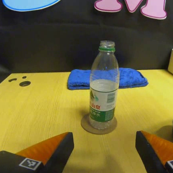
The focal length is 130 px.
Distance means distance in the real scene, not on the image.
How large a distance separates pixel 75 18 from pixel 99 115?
0.40 m

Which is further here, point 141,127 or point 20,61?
point 20,61

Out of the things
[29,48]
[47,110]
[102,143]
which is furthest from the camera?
[29,48]

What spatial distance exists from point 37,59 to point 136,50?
0.46 meters

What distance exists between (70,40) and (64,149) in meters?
0.47

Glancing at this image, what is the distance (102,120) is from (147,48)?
48.6cm

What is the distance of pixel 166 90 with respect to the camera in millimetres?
455

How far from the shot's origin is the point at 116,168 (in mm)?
191

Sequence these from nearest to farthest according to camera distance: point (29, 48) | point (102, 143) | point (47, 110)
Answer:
point (102, 143)
point (47, 110)
point (29, 48)

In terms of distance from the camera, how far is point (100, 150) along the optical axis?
0.24m

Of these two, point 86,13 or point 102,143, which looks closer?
point 102,143

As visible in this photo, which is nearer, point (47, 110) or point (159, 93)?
point (47, 110)

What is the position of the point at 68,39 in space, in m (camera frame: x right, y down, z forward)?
(-0.078, -0.211, 0.492)

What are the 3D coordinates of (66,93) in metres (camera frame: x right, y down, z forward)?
(-0.068, 0.029, 0.440)

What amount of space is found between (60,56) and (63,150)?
48.8 cm

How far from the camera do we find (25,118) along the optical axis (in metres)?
0.32

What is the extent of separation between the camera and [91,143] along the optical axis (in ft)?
0.83

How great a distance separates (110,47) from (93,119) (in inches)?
7.00

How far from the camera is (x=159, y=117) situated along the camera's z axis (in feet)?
1.03

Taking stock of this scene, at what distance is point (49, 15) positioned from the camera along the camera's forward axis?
1.335 feet

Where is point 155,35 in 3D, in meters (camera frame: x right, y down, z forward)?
(0.324, -0.274, 0.512)

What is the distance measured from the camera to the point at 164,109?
1.139 ft

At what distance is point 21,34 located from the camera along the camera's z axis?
0.44m
